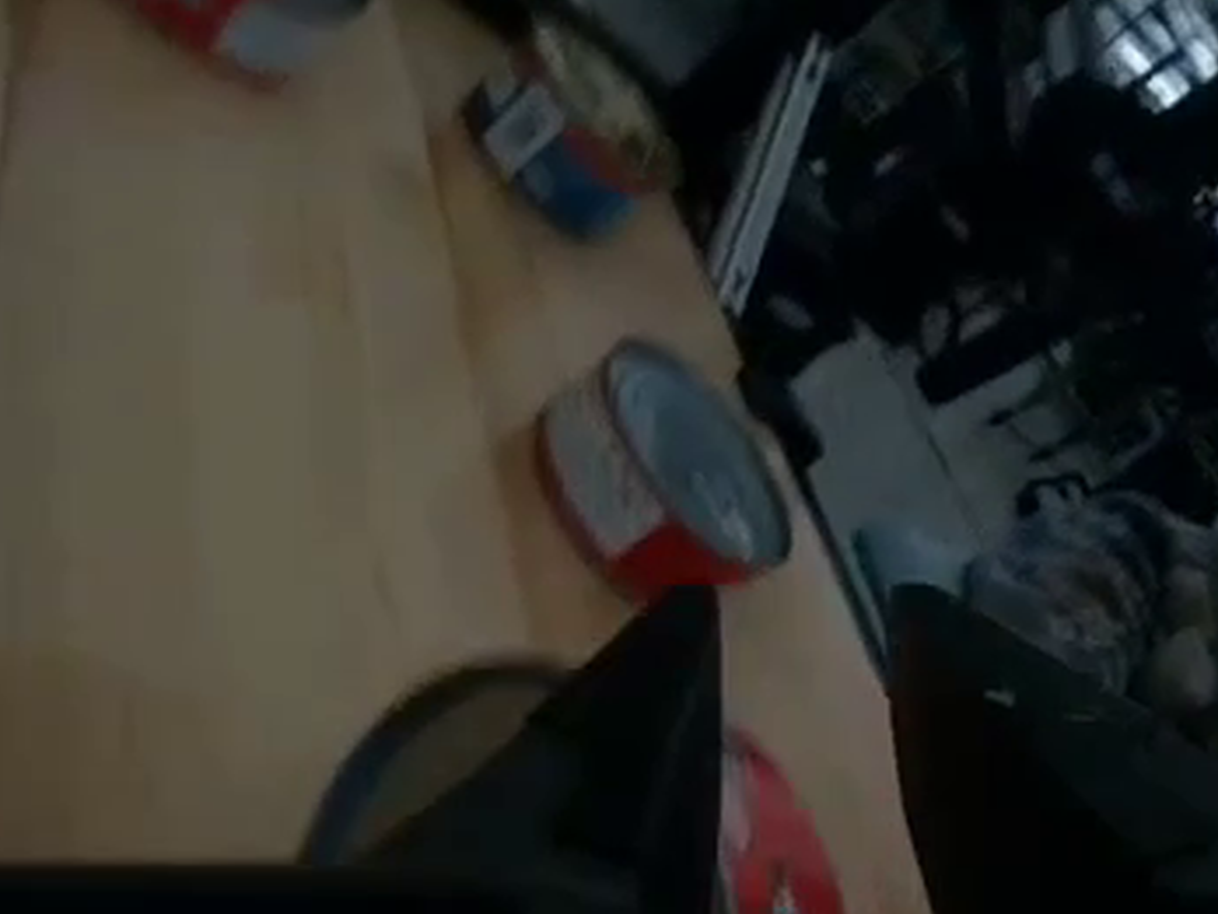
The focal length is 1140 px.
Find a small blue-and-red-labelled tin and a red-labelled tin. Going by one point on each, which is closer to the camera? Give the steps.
Small blue-and-red-labelled tin: pixel (558, 117), depth ≈ 42.1 cm
Red-labelled tin: pixel (652, 464), depth ≈ 32.0 cm
Depths: 32.0 < 42.1
Answer: red-labelled tin
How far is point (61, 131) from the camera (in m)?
0.253
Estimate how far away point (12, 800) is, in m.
0.162
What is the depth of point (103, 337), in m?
0.228
